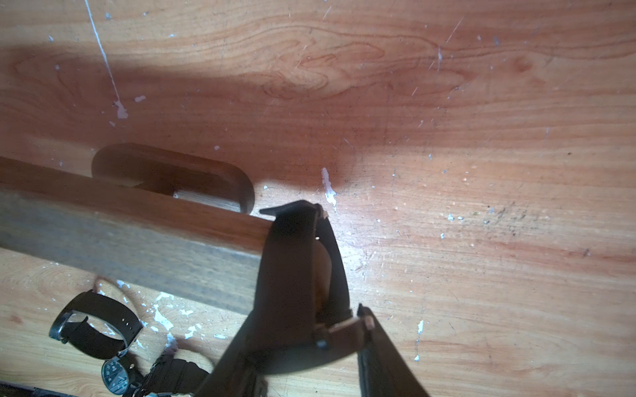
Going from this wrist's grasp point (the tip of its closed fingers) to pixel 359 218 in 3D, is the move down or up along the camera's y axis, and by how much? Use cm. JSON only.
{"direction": "up", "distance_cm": 3.3}

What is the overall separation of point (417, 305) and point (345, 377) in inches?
4.13

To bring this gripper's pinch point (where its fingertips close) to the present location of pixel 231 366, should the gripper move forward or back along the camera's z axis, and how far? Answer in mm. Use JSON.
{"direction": "back", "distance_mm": 30}

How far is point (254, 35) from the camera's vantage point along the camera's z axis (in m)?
0.15

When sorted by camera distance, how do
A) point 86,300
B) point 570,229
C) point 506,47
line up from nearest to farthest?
1. point 506,47
2. point 570,229
3. point 86,300

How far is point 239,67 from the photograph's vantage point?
153 millimetres

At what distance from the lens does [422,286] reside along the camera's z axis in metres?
0.18

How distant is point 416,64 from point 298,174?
0.10m

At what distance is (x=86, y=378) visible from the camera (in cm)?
29.2

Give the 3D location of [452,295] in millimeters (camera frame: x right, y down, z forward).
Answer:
(112, 76, 177)

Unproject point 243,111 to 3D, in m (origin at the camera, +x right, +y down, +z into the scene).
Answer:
(-0.049, -0.055, 0.161)

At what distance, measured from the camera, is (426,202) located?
16.0 centimetres

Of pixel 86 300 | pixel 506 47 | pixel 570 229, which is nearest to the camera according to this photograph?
pixel 506 47

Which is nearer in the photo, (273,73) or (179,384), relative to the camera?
(273,73)

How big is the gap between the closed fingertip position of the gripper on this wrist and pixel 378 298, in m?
0.11

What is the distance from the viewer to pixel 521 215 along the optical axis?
152 millimetres

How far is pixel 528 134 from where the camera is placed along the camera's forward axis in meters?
0.14

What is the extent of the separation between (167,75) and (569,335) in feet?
1.16

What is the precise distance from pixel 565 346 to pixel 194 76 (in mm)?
341

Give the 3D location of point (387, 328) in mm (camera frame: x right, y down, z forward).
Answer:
(67, 111, 196)

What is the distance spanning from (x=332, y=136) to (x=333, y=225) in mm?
64

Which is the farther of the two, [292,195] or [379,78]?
[292,195]

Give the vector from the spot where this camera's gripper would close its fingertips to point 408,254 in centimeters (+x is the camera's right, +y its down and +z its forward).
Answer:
(7.5, -0.6, 7.8)

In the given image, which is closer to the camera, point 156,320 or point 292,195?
point 292,195

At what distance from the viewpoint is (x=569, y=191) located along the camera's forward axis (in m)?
0.14

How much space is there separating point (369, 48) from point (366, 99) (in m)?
0.03

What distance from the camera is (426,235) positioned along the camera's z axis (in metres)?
0.17
